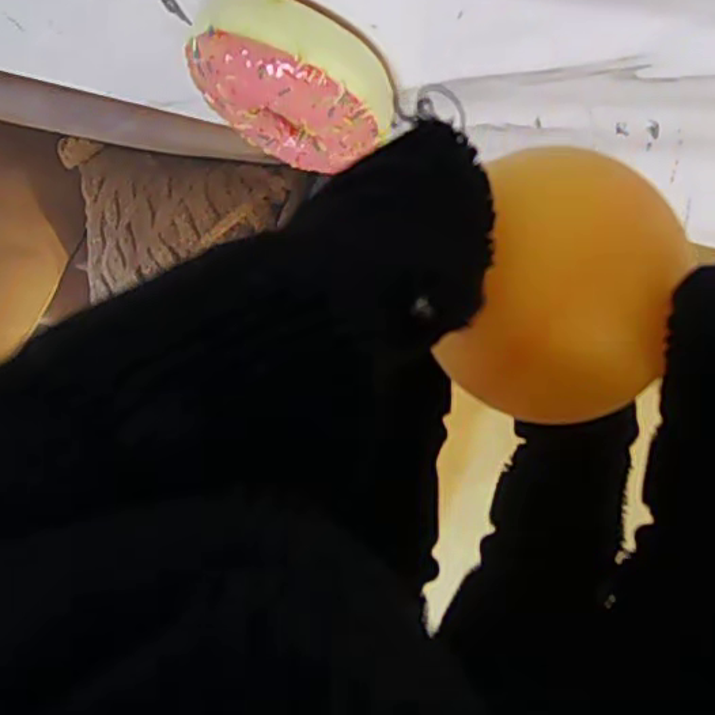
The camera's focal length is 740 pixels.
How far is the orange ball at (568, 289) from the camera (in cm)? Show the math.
True size ≈ 4.4 cm
Edge pixels: (532, 421), (605, 156)
Apparent size = √((605 - 532)² + (421 - 156)²) = 275 px
Distance = focal length · true size / apparent size = 740 · 4.4 / 275 = 11.8 cm
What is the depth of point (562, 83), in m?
0.265
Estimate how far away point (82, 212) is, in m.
0.569
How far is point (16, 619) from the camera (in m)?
0.052
